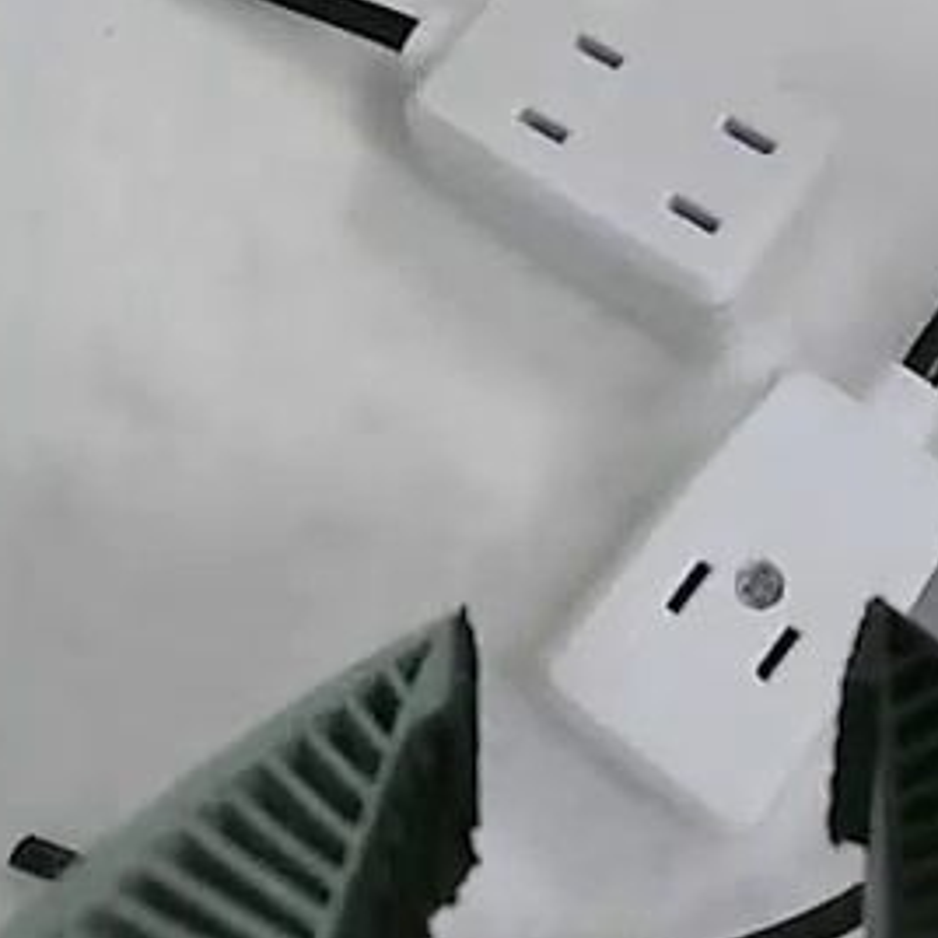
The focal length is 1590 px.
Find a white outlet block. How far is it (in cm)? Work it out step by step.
Pixel: (701, 659)
Edge pixels: (630, 768), (904, 418)
Apparent span = √((904 - 630)² + (768 - 418)²) = 444 px
True span ≈ 4.5 cm
Depth = focal length × true span / apparent span = 1590 × 4.5 / 444 = 16.1 cm
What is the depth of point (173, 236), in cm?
18.6
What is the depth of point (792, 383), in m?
0.165
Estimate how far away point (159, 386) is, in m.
0.181
